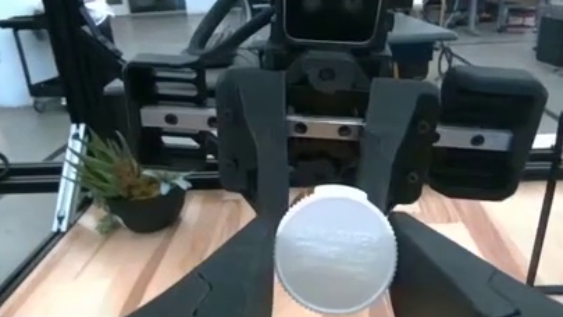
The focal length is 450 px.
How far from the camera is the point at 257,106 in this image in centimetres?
17.7

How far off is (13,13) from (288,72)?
4209 millimetres

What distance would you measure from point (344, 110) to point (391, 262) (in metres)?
0.12

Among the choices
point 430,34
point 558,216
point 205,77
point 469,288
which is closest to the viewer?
point 469,288

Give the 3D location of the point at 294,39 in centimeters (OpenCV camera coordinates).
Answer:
(0.6, -5.5, 20.8)

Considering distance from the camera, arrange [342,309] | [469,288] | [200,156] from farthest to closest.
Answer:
1. [200,156]
2. [342,309]
3. [469,288]

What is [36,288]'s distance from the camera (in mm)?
474

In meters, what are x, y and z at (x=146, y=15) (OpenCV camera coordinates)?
(-1.397, -1.480, 4.680)

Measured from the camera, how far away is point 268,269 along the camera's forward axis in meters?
0.10

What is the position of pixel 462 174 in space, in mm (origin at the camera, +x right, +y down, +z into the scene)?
(87, 8, 215)

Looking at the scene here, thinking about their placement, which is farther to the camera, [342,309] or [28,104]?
[28,104]

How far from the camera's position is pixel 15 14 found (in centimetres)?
363.6

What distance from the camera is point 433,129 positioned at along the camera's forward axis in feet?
0.61

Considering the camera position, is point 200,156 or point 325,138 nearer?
point 325,138

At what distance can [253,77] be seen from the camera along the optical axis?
0.18 metres

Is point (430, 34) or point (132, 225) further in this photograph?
point (430, 34)

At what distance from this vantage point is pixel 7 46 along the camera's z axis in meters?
3.71

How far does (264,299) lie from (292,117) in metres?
0.12

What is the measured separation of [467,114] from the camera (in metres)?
0.20

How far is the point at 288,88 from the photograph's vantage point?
0.21 meters

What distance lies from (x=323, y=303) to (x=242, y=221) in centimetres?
48.8

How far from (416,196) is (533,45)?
525.5 cm

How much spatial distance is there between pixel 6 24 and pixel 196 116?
4.09 metres
